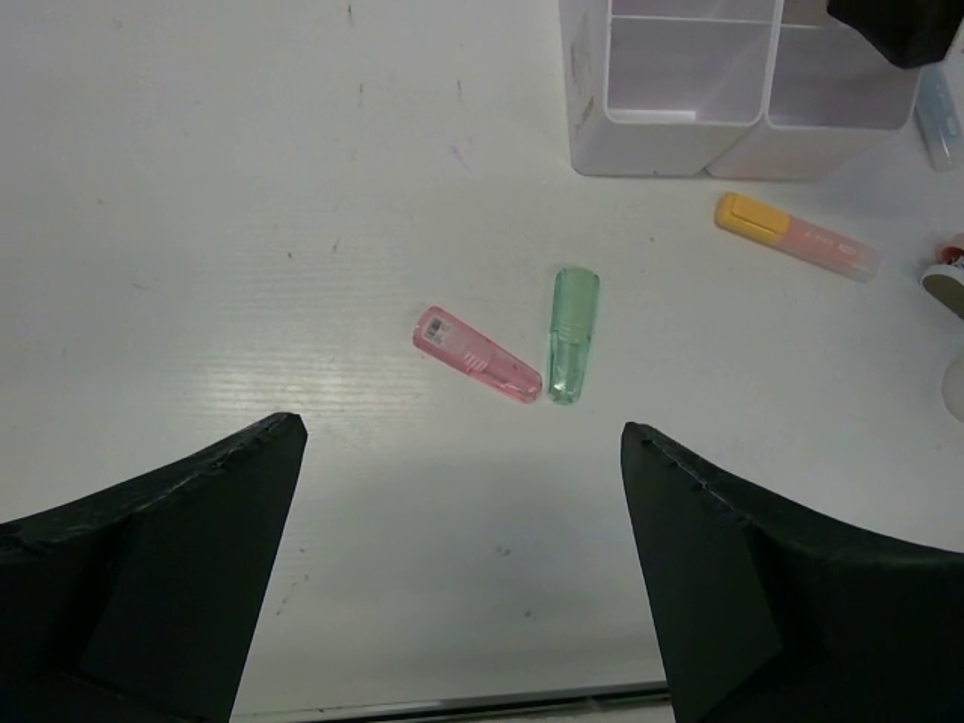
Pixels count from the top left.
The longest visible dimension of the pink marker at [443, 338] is eight centimetres.
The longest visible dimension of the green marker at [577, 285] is nine centimetres.
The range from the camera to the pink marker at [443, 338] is thirty-five centimetres.
